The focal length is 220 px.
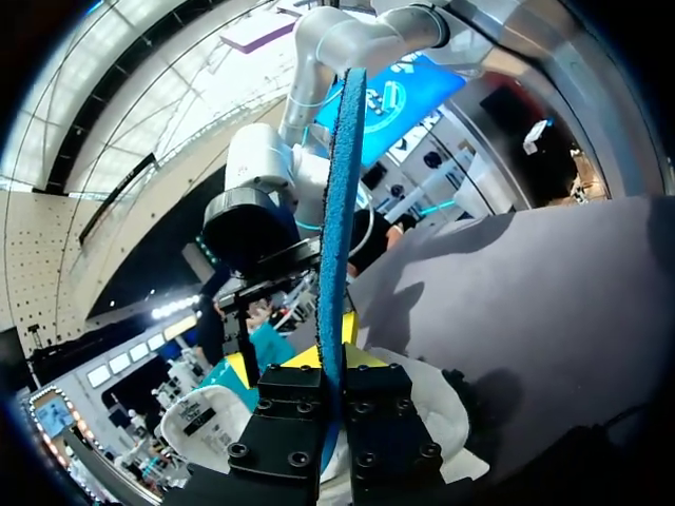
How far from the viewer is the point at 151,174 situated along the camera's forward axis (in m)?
4.308

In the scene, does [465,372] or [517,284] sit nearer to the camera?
[465,372]

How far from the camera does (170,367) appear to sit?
403.6 cm

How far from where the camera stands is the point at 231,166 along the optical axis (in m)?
0.242

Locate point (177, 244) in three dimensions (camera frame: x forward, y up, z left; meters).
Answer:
(5.197, 0.405, 4.482)

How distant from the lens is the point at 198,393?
13.2 centimetres

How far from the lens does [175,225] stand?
16.742 ft

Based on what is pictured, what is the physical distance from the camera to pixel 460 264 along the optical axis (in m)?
0.367

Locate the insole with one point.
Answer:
(340,244)

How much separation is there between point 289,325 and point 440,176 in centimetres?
221.3

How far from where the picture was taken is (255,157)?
9.50 inches

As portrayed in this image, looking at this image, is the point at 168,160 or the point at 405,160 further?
the point at 168,160

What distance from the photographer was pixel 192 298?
544.0cm

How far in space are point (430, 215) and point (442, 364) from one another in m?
4.119

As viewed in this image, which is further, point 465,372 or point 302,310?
point 302,310

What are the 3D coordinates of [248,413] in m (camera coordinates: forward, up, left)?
(0.141, -0.128, 0.072)

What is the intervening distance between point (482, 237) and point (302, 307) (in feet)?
7.652
